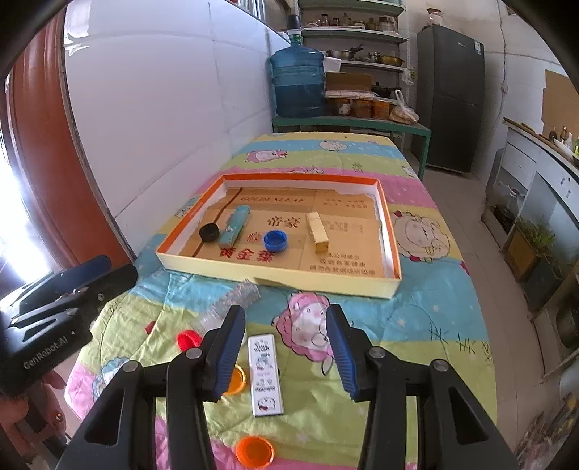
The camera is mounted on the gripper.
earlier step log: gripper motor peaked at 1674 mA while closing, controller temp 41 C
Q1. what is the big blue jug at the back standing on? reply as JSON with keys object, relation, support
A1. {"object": "blue jug", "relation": "on", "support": "green bench"}

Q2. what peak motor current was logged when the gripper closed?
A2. 1674 mA

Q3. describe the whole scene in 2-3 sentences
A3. A black gripper reaches over a table covered with a colourful cloth printed with pigs. A shallow tray holding a few small items sits on it, with more small objects lying loose on the cloth. Behind are a green bench, wall shelves with cookware and a tall dark fridge-like cabinet.

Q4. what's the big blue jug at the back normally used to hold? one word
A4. Water

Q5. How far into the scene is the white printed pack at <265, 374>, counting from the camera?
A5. 0.169 meters.

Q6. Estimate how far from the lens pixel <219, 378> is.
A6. 0.069 meters.

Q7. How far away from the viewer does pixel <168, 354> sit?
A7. 0.193 meters.

